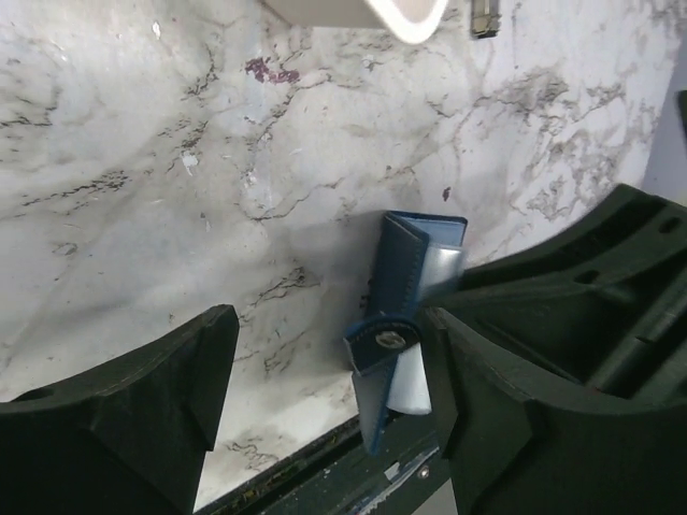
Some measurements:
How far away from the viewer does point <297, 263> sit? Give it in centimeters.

21.0 centimeters.

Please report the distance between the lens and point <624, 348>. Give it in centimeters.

15.6 centimeters.

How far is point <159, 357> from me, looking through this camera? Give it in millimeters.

95 millimeters.

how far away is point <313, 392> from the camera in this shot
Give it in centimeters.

24.6 centimeters.

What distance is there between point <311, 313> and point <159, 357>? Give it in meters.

0.133 meters.

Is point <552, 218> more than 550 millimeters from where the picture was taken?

No.

